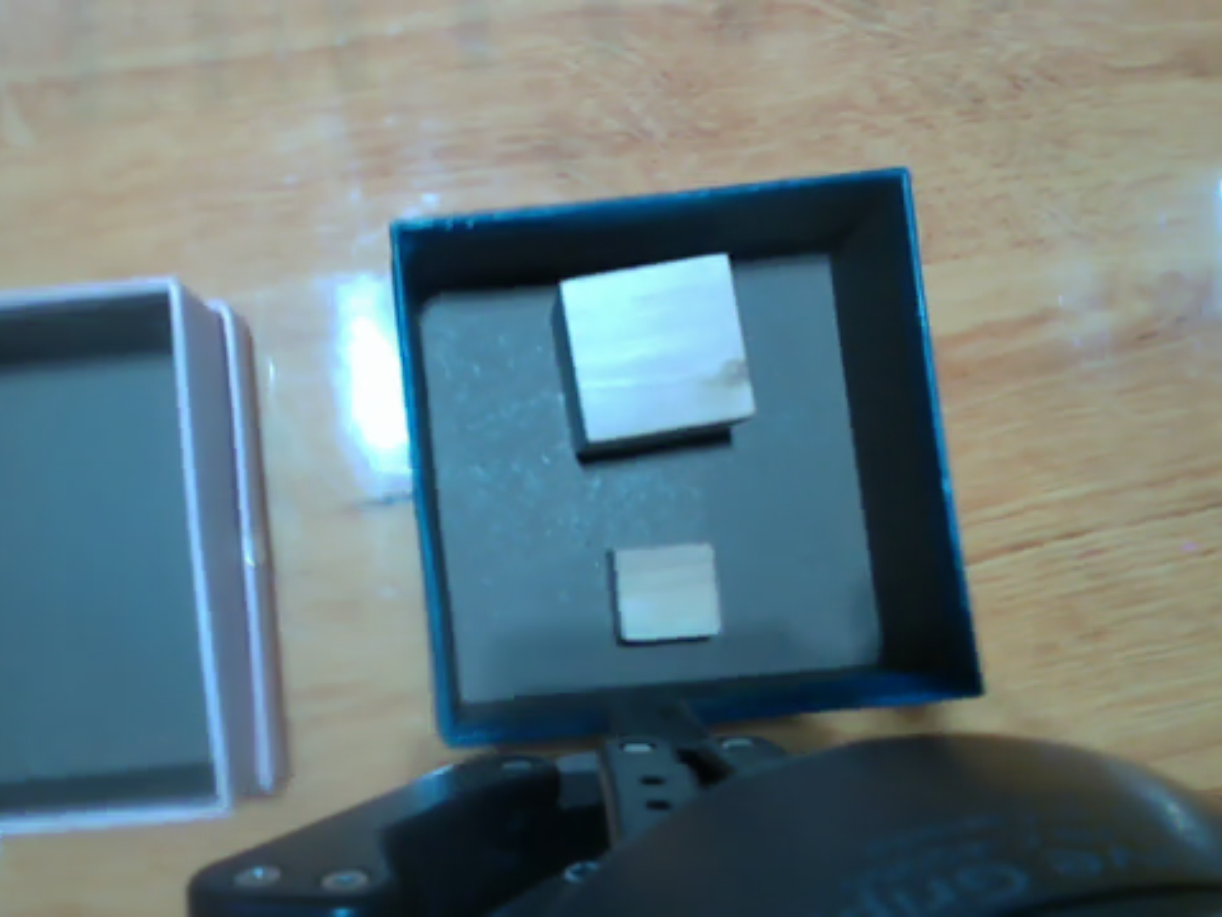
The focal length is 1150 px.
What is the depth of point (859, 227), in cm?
35.5
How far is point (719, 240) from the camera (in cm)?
36.2
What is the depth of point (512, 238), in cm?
33.8
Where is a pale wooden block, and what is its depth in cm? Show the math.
Position in the image: (668, 599)
Edges: (617, 597), (716, 589)
Size in the image = √((716 − 617)² + (597 − 589)²) = 99 px
Actual size ≈ 3.1 cm
Distance = focal length × actual size / size in the image = 1150 × 3.1 / 99 = 36.0 cm
